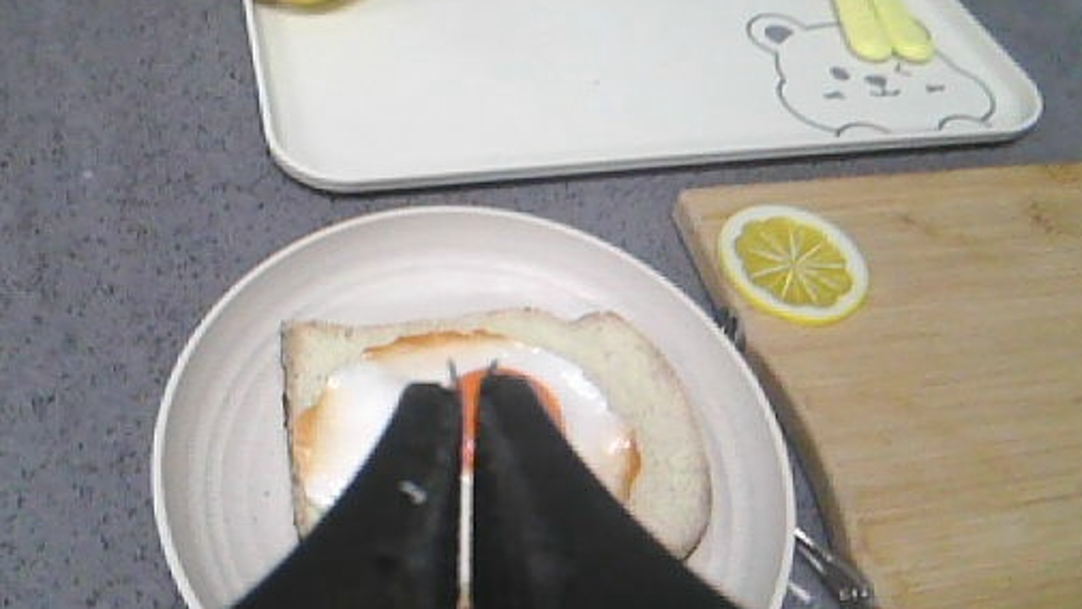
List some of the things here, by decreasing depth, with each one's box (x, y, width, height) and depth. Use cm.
1. lemon slice: [718, 204, 150, 120]; 40.8 cm
2. bread slice: [281, 307, 430, 251]; 33.6 cm
3. fried egg: [291, 332, 350, 187]; 32.6 cm

